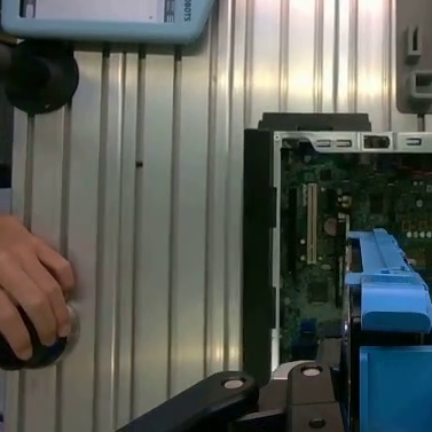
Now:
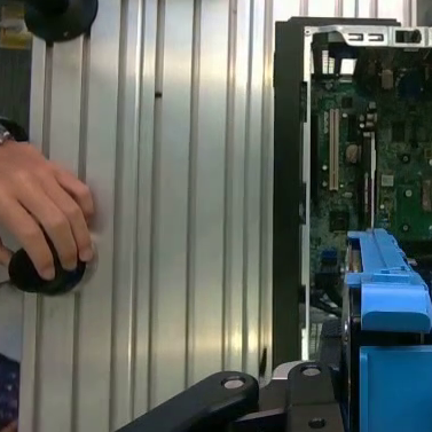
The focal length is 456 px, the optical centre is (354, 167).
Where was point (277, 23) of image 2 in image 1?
[246, 131]
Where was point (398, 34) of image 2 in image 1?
[366, 140]
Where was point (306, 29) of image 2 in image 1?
[275, 134]
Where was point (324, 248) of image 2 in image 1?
[303, 319]
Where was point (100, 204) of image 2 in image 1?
[82, 274]
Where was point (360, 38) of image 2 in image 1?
[328, 144]
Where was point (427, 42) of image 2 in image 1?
[396, 147]
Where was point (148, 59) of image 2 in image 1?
[129, 128]
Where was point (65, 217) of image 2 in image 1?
[45, 295]
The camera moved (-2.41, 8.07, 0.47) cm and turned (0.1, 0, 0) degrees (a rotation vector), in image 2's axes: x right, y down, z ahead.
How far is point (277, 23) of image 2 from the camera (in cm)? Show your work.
In image 1: (246, 131)
Lens distortion: small
With the camera's turn undone = (246, 131) rotated by (-0.1, 0, 0) degrees = (246, 132)
Disparity in y = 132 − 23 = 109 px
Pixels from centre = 132 − 167 = -35 px
Depth = (focal length × move down − pixels from centre × move ahead) ÷ disparity = (456 × 8.07 − (-35) × 0.47) ÷ 109 = (3679.92 − (-16.45)) ÷ 109 = 3696.37 ÷ 109 = 33.9 cm
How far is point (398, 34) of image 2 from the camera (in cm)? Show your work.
In image 1: (366, 140)
Lens distortion: small
With the camera's turn undone = (366, 140) rotated by (-0.1, 0, 0) degrees = (366, 141)
Disparity in y = 141 − 34 = 107 px
Pixels from centre = 141 − 167 = -26 px
Depth = (focal length × move down − pixels from centre × move ahead) ÷ disparity = (456 × 8.07 − (-26) × 0.47) ÷ 107 = (3679.92 − (-12.22)) ÷ 107 = 3692.14 ÷ 107 = 34.5 cm
